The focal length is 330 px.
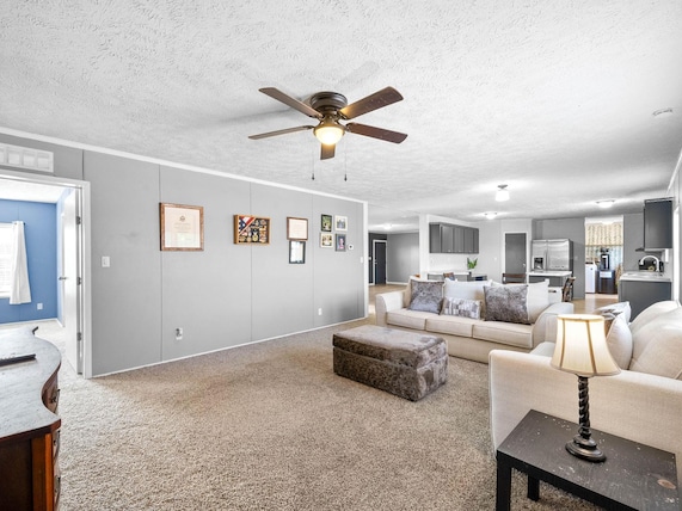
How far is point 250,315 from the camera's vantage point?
469 cm

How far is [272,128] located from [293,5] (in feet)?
4.70

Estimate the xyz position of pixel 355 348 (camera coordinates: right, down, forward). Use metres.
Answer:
(0.14, 0.89, 3.23)

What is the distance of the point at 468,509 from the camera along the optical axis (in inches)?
64.9

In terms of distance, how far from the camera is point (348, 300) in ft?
20.4

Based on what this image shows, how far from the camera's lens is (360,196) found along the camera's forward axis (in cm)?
609

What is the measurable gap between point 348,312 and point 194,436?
4.10 meters

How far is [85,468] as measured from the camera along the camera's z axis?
1939 millimetres

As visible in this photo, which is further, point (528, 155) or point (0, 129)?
point (528, 155)

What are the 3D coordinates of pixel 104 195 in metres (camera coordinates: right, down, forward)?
(-2.48, -0.63, 3.44)

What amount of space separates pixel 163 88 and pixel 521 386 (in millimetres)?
2879

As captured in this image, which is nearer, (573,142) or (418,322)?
(573,142)

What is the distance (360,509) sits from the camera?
1644 mm

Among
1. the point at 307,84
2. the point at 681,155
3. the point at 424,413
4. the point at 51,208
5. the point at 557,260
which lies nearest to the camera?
the point at 307,84

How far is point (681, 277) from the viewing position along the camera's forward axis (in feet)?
11.8

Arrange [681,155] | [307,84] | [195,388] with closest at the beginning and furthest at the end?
1. [307,84]
2. [195,388]
3. [681,155]

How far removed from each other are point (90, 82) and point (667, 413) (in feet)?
11.7

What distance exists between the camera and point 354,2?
58.4 inches

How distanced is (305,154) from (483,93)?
1.90 meters

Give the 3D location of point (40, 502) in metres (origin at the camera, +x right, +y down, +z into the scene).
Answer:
(-0.85, 0.70, 0.93)

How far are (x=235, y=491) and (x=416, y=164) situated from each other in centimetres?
362

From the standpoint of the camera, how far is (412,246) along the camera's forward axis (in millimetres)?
13209

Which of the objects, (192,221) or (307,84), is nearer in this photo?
(307,84)
